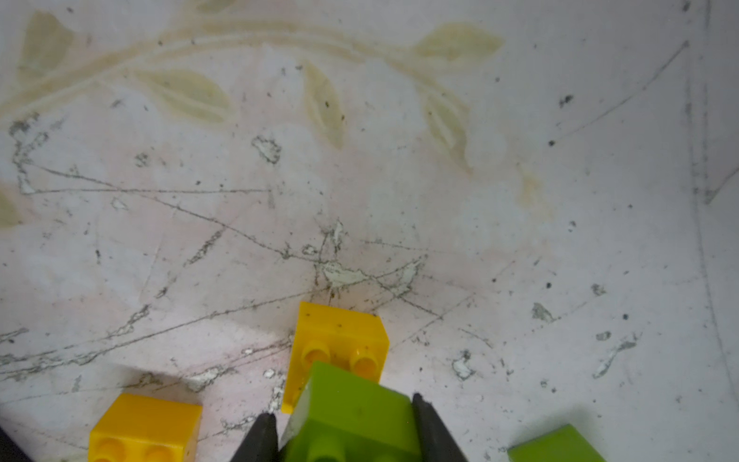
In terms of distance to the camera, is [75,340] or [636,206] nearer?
[75,340]

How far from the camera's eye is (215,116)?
10.1 centimetres

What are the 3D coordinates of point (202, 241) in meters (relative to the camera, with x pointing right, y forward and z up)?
(-0.059, 0.107, -0.003)

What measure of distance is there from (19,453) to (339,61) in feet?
0.61

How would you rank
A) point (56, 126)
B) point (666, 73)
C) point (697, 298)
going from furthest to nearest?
point (697, 298), point (666, 73), point (56, 126)

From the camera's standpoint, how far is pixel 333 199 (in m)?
0.11

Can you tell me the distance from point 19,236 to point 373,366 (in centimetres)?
12.6

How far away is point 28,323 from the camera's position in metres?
0.10

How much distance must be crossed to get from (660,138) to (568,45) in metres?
0.05

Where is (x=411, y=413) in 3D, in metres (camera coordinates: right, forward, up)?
(0.011, 0.086, -0.047)

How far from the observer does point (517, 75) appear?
0.12m

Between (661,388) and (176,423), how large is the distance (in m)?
0.21

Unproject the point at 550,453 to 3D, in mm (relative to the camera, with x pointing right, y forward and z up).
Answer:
(77, 141, -90)

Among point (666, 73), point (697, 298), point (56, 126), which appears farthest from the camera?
point (697, 298)

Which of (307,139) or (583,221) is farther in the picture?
(583,221)

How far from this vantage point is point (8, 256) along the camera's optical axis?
9.6 cm

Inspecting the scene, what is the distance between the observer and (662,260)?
0.14 metres

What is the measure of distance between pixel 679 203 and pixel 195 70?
18.2 cm

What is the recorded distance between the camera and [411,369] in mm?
131

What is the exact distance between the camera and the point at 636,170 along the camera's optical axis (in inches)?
5.11

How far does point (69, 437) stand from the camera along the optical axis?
0.11 metres

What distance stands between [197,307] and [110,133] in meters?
0.06

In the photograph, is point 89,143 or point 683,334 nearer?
point 89,143
